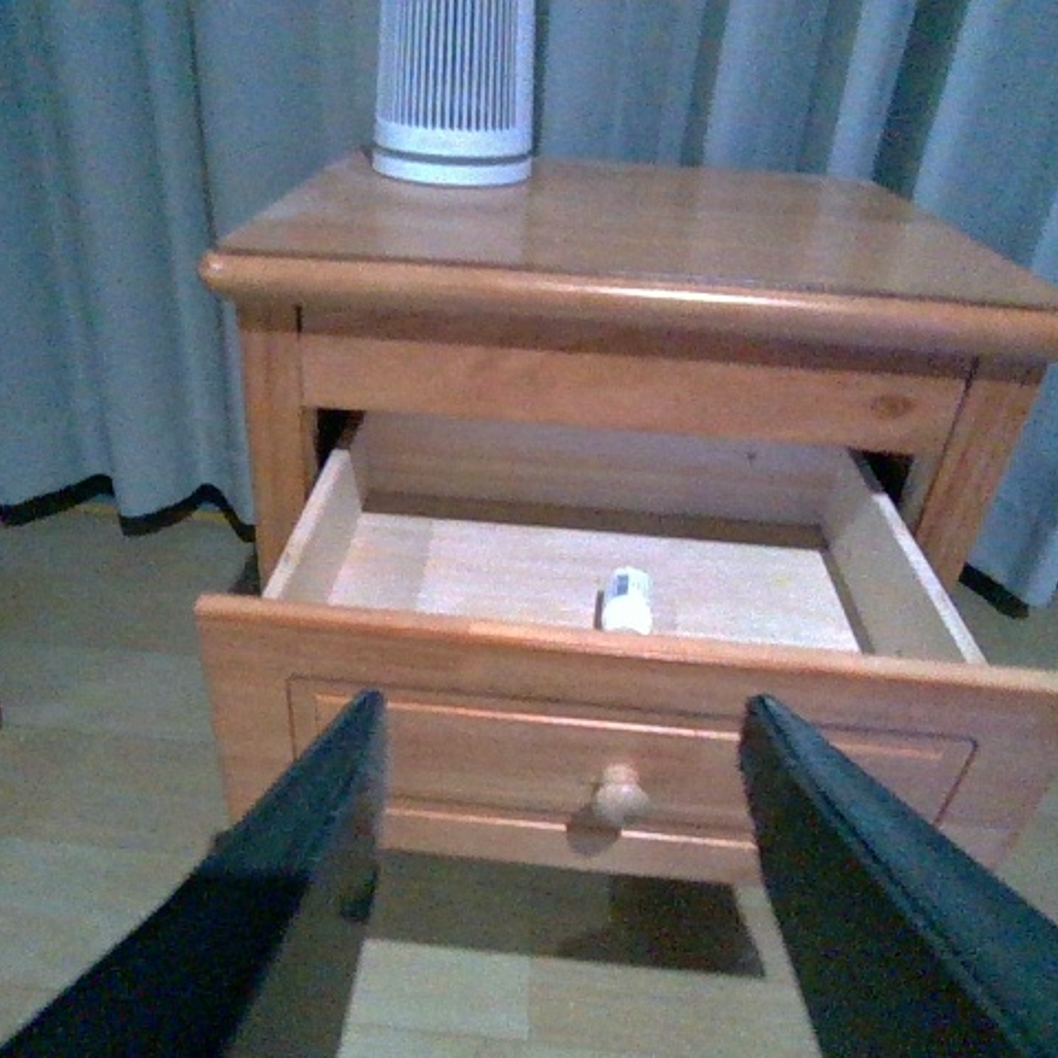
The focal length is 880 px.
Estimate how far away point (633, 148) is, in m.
0.82
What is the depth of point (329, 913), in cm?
7.6
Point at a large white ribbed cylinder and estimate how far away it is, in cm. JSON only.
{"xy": [455, 56], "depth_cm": 61.2}
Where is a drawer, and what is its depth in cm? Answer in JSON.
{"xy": [455, 545], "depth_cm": 58.1}
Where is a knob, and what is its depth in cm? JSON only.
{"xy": [622, 799], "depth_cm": 37.7}
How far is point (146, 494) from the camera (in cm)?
103.5
